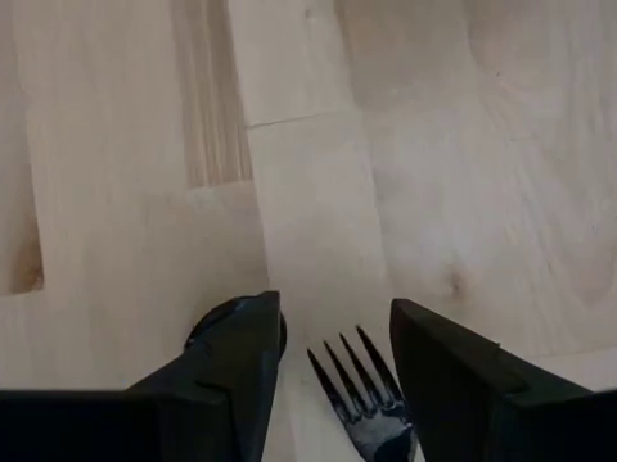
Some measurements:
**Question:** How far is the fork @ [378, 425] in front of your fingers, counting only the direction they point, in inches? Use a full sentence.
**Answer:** Only counting the approach direction, the fork @ [378, 425] is forward of the fingertip plane by 1.1 in.

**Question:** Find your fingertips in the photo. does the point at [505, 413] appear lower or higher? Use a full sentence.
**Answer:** In the photo, the point at [505, 413] appears lower than the fingertips.

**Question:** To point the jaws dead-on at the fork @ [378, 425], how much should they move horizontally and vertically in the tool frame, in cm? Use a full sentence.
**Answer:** The alignment correction needed for the fork @ [378, 425] in the end effector's frame is 2.0 cm right and 7.0 cm down.

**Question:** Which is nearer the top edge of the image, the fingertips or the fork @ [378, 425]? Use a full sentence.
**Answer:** The fingertips are closer to the top edge than the fork @ [378, 425].

